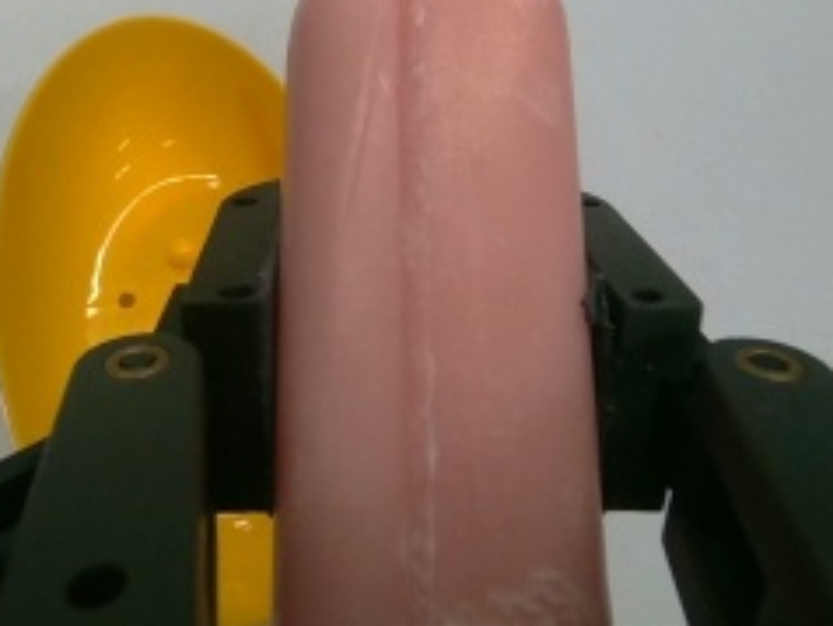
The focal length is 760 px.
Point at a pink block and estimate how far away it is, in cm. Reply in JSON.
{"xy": [439, 519], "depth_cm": 7.0}
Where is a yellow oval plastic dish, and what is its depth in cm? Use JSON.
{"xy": [145, 134], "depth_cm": 17.7}
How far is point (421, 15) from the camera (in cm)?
8.3
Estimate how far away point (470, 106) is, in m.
0.081
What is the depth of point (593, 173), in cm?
23.0
